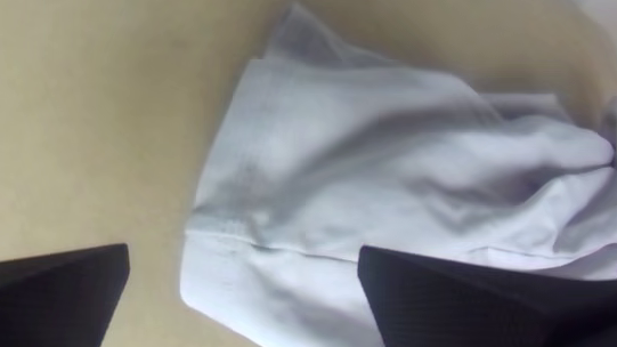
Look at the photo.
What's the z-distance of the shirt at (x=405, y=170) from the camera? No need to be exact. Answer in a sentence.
Looking through the camera, the shirt at (x=405, y=170) is about 175 mm away.
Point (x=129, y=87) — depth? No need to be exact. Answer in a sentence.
Measured from the camera, point (x=129, y=87) is 174 mm away.
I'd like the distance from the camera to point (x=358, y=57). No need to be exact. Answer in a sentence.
The picture puts point (x=358, y=57) at a depth of 237 mm.
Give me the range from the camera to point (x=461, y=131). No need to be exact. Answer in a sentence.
By my estimate, point (x=461, y=131) is 204 mm from the camera.
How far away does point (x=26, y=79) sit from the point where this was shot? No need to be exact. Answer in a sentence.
From the lens, point (x=26, y=79) is about 149 mm away.
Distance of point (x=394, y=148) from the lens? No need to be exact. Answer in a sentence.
From the viewpoint of this photo, point (x=394, y=148) is 179 mm away.
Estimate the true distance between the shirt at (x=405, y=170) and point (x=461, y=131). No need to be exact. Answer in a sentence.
Going straight from the shirt at (x=405, y=170) to point (x=461, y=131) covers 54 mm.
